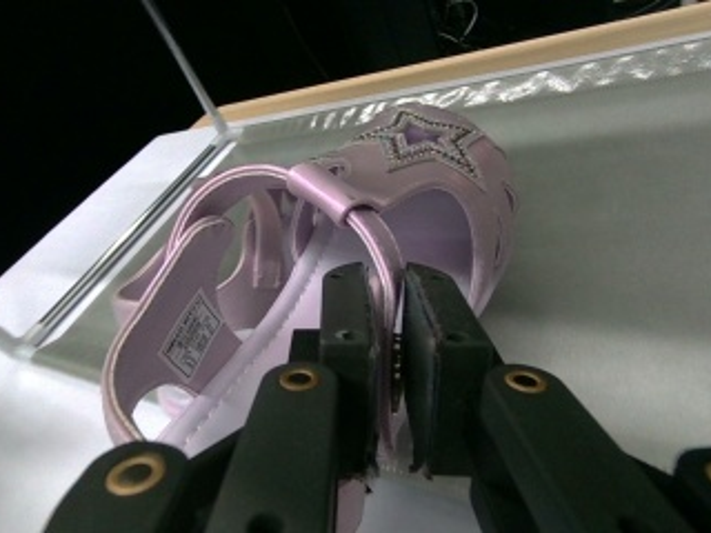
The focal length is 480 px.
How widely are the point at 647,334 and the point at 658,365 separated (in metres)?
0.012

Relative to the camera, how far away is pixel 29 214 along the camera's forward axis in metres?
0.781

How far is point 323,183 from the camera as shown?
0.365ft

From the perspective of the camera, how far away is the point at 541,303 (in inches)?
7.51

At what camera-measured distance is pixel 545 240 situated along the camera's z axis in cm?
21.2

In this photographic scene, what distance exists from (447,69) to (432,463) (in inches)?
13.38

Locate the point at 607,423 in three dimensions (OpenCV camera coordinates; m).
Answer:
(0.077, 0.048, 0.150)

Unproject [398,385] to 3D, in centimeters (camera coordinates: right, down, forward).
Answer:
(0.8, 2.3, 9.3)

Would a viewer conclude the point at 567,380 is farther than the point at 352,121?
No

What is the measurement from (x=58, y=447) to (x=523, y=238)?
0.254m

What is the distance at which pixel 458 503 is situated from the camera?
0.151m

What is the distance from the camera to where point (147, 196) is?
43.1 cm

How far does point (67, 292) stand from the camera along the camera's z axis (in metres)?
0.349

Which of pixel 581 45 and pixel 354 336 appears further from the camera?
pixel 581 45

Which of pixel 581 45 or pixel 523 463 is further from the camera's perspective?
pixel 581 45

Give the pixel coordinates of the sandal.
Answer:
[387,223]

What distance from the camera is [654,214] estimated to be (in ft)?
0.653

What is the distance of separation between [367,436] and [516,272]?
148mm
